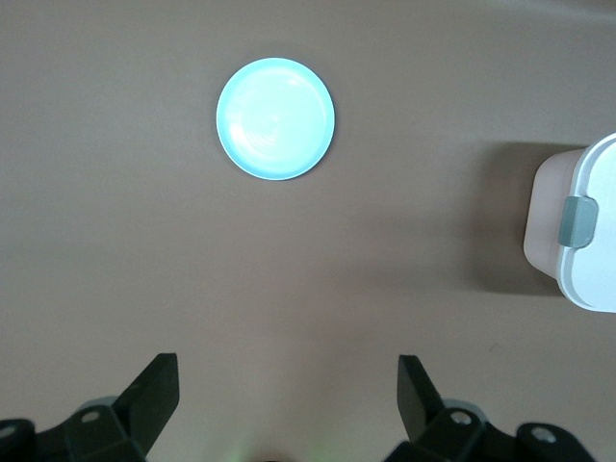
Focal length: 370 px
Give the depth of the blue plate at <274, 113> relative to the camera. [inches]
23.3
Teleop here, how wide is the blue plate at <274, 113> so I can set the jaws? [inches]
7.3
